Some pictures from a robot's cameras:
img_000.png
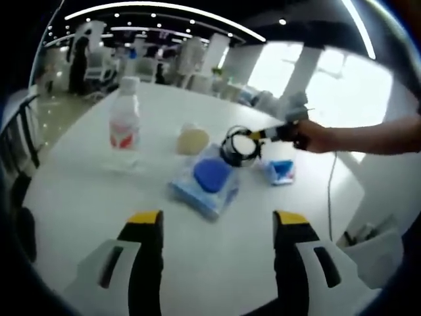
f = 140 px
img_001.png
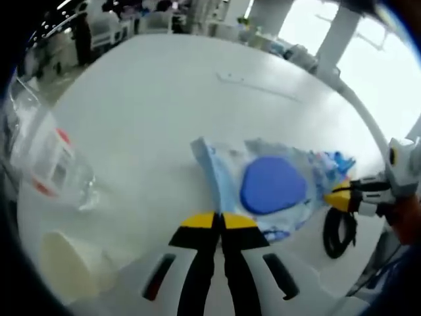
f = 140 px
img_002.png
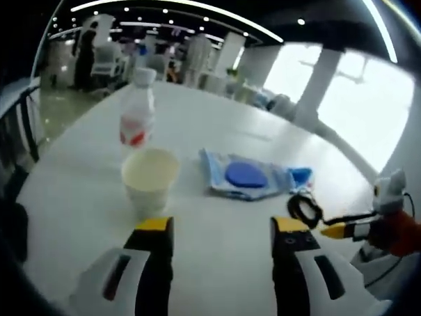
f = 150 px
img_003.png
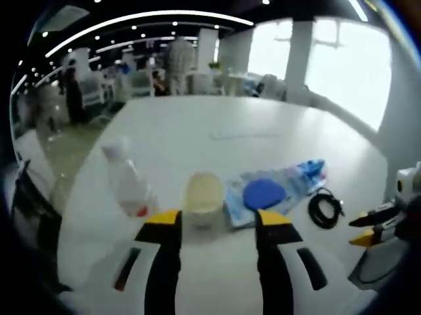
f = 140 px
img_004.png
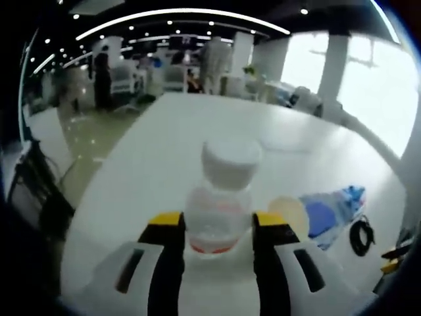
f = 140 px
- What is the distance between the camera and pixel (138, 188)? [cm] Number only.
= 23.2
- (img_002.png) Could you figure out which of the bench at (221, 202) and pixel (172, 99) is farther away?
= pixel (172, 99)
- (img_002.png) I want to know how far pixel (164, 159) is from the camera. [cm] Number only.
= 18.2
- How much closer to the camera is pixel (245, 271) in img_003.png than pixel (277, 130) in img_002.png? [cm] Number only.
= 64.5
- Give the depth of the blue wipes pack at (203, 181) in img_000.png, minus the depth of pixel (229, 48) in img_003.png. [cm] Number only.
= -383.2
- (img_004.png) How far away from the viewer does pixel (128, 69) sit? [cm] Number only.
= 170.3
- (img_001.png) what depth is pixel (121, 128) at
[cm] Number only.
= 16.5
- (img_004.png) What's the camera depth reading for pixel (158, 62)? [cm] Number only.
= 243.3
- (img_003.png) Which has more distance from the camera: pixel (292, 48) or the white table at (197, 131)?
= pixel (292, 48)
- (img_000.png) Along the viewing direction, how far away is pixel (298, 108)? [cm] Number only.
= 28.0
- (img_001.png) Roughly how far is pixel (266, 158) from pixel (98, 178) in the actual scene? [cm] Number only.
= 21.6
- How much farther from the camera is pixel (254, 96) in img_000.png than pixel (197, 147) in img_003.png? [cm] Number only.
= 232.7
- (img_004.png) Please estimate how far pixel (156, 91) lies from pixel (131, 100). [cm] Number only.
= 91.4
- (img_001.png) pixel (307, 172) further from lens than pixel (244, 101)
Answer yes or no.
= no
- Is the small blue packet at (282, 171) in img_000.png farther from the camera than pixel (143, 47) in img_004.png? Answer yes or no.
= no
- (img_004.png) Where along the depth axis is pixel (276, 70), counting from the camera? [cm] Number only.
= 357.4
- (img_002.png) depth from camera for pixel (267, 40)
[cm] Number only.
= 360.5
